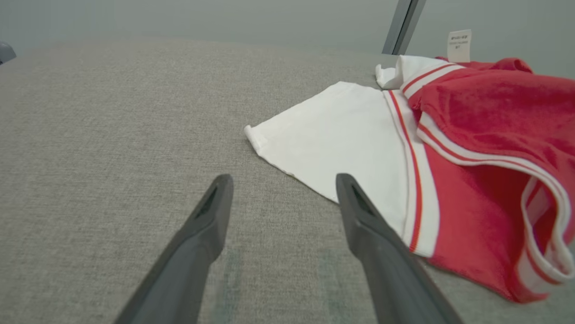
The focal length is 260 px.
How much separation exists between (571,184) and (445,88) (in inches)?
3.66

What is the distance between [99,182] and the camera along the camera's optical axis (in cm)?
15.8

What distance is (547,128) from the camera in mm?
173

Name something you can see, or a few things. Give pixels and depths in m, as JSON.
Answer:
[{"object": "garment", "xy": [481, 136], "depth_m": 0.183}]

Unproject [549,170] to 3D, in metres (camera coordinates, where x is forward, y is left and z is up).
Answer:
(0.138, -0.148, -0.005)

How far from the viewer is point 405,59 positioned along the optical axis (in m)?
0.24

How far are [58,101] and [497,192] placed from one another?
1.138 ft

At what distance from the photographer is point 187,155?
0.583 ft

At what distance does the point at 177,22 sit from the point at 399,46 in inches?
21.43

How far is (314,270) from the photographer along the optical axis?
0.13 meters

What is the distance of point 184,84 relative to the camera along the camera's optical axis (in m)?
0.25

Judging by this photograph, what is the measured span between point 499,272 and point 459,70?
15.4cm

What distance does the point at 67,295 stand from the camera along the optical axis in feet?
0.38

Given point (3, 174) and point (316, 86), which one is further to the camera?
point (316, 86)

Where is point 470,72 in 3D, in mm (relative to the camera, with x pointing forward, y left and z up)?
(195, -142, 70)

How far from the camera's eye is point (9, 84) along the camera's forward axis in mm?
245

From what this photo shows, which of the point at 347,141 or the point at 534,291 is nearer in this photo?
the point at 534,291

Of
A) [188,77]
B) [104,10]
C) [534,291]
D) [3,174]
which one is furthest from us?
[104,10]
